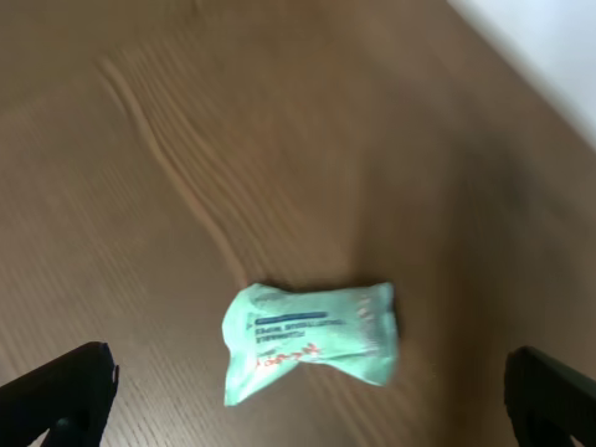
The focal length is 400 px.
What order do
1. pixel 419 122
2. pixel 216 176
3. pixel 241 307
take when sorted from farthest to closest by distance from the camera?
pixel 419 122, pixel 216 176, pixel 241 307

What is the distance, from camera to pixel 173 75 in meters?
0.371

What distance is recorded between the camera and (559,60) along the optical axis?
1.228ft

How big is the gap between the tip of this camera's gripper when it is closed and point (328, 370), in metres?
0.220

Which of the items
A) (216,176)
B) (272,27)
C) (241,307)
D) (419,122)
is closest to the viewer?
(241,307)

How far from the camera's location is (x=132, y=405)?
29.1 cm

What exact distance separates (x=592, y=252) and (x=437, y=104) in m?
0.186

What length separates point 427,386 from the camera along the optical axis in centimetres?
29.9

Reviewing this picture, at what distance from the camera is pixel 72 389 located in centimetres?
8.1

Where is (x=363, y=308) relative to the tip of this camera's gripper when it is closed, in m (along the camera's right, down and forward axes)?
(0.044, 0.025, 0.185)

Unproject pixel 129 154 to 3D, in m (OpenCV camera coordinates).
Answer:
(-0.143, -0.059, 0.347)

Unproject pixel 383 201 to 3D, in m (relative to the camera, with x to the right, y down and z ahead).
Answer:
(0.072, -0.019, 0.341)

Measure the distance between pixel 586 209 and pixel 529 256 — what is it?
0.073m

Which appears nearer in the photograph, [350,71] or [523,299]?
[523,299]

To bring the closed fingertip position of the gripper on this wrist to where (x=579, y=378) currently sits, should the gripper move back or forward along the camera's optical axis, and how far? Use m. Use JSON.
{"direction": "back", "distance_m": 0.022}

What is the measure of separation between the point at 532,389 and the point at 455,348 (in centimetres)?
24.5

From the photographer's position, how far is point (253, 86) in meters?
0.370

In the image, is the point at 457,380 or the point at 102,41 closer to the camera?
the point at 457,380

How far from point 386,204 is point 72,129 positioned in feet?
0.913

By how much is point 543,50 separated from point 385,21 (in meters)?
0.155

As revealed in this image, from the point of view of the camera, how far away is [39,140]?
349 millimetres

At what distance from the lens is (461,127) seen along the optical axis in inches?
14.35

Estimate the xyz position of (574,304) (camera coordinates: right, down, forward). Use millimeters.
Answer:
(226, 66, 320)

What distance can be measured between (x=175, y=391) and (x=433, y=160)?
281 millimetres

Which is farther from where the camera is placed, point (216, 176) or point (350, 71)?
point (350, 71)

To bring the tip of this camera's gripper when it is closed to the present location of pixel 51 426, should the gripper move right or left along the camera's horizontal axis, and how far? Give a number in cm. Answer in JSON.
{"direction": "left", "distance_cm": 4.8}

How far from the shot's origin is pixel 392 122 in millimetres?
364
